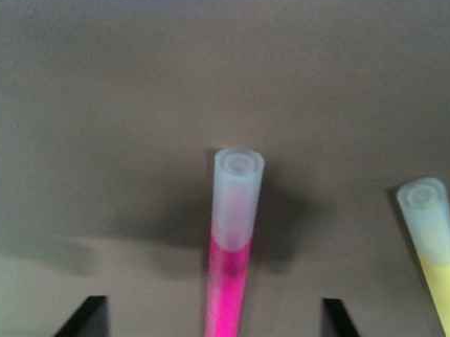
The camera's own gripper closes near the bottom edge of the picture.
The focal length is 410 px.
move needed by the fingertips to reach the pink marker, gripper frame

7 mm to the right; 34 mm up; 11 mm back.

